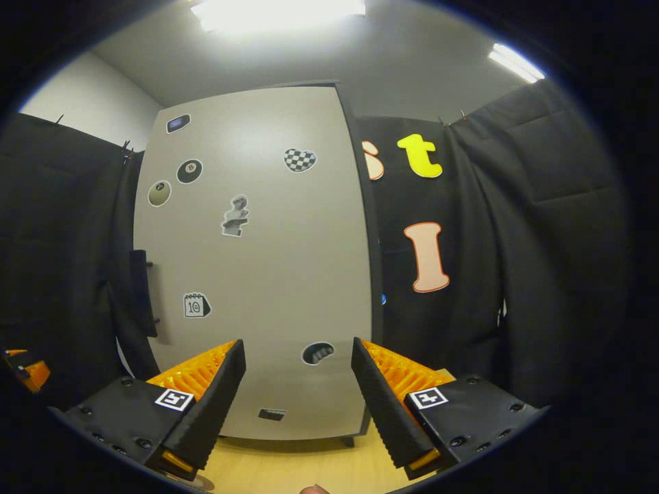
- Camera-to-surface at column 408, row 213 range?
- ~851 millimeters
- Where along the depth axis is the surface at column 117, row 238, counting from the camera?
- ~642 millimeters
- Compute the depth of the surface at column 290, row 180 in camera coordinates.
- ~294 millimeters
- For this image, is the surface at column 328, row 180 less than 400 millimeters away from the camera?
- Yes
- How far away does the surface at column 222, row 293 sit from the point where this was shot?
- ~264 millimeters
